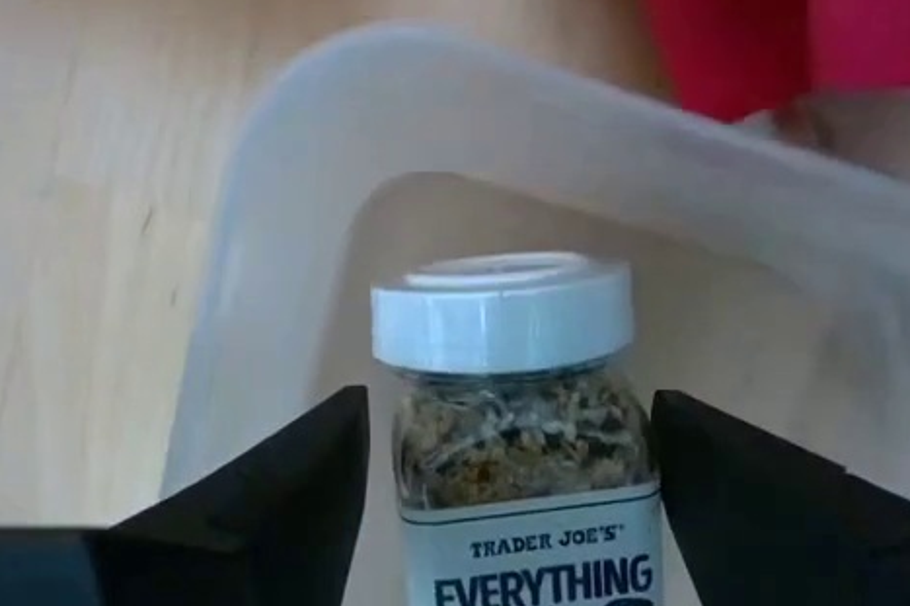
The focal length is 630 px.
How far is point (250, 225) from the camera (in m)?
0.128
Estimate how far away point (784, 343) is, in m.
0.137
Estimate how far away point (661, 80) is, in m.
0.126
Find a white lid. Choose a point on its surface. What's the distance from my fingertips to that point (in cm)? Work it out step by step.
Where the fingertips would meet: pixel (497, 420), depth ≈ 11.0 cm
White lid: pixel (501, 308), depth ≈ 8.6 cm
Ahead = object depth − fingertip depth = 8.6 − 11.0 = -2.4 cm
Right of the fingertips ≈ -0.2 cm
Down from the fingertips ≈ -1.9 cm
Straight-line distance = √(ahead² + right² + down²) = √((-2.4)² + (-0.2)² + (-1.9)²) = 3.1 cm
